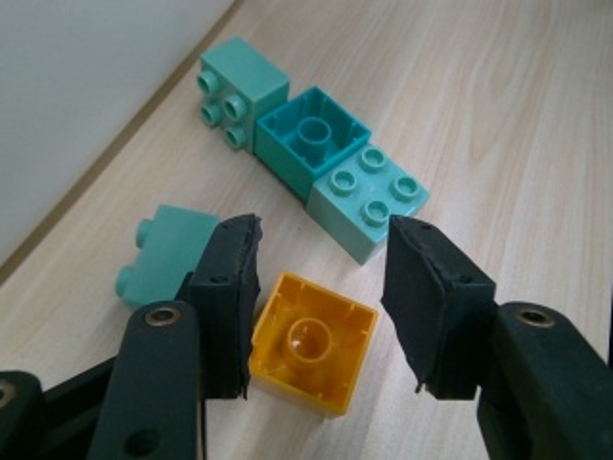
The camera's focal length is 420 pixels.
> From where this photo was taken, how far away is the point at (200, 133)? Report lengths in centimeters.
Maybe 17.7cm.
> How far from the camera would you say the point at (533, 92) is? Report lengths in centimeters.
Roughly 21.9cm.
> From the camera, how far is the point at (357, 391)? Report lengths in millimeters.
Estimated at 136mm.
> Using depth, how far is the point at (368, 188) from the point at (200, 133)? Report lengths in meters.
Straight line: 0.078m.
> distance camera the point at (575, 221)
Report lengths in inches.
About 7.2in from the camera.
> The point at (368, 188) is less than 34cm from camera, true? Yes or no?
Yes.
